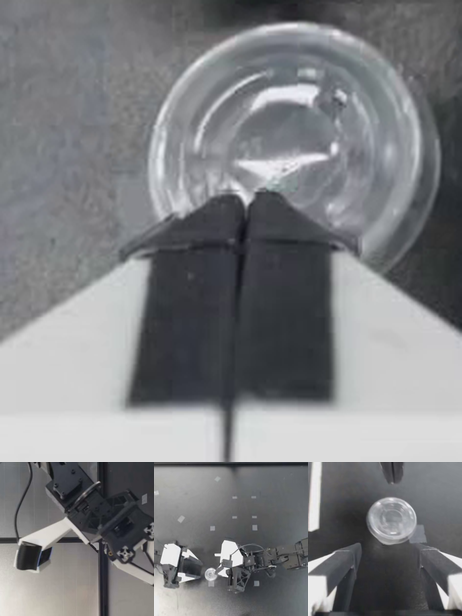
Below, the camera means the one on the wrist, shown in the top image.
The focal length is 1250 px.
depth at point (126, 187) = 9.5 in.
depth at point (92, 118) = 9.7 in.
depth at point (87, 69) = 9.9 in.
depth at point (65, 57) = 9.9 in.
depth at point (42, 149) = 9.8 in.
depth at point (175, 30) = 9.8 in.
